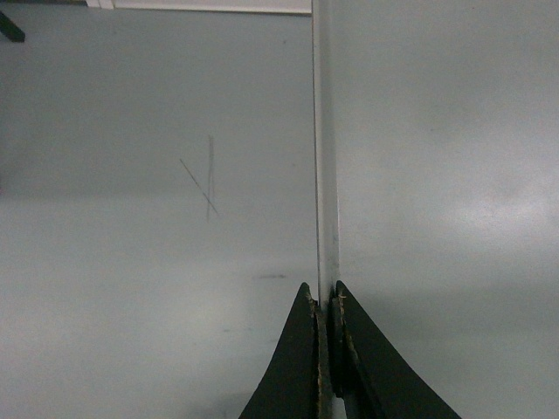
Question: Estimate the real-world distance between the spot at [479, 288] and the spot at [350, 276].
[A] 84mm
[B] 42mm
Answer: B

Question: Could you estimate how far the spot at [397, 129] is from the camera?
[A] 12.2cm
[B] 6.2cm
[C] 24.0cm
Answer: A

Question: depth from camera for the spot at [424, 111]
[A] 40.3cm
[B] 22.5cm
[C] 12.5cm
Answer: C

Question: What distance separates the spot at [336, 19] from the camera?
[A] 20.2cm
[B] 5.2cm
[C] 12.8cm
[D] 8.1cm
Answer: C

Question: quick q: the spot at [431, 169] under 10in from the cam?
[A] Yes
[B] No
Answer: A

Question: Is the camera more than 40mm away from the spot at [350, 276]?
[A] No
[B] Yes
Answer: B

